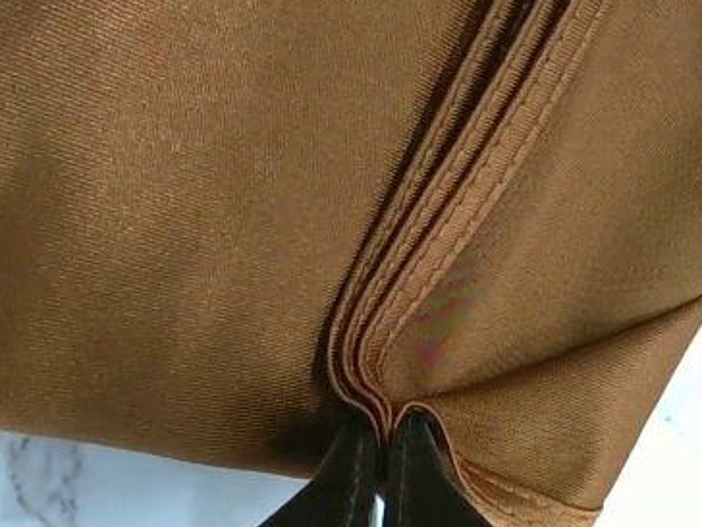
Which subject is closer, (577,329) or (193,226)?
(193,226)

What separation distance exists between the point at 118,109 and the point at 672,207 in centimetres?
10.6

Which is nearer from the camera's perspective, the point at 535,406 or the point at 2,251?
the point at 2,251

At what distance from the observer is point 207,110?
0.390 ft

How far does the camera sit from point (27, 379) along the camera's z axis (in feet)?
0.40

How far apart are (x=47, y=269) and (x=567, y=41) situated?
0.09 m

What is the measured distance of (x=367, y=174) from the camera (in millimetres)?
132

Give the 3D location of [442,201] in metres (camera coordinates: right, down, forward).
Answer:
(0.016, -0.011, 0.136)

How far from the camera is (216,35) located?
4.52 inches

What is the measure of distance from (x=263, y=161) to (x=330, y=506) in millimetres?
57

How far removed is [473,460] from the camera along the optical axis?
0.515 ft

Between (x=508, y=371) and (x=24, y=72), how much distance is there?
102mm

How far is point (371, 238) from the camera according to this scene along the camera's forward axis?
0.14 meters

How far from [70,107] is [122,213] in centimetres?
1.7

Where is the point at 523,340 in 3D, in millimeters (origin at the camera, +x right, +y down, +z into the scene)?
(36, 16, 153)

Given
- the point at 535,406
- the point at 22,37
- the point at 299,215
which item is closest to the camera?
the point at 22,37

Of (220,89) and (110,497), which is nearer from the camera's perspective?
(220,89)

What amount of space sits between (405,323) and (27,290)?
63 mm

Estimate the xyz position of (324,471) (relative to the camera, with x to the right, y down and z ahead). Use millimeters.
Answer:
(-4, 30, 109)

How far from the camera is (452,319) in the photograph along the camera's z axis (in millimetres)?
144

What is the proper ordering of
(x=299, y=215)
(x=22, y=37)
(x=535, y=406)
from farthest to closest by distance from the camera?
(x=535, y=406) > (x=299, y=215) > (x=22, y=37)

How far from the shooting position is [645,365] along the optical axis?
0.16 meters

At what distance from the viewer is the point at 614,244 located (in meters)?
0.15
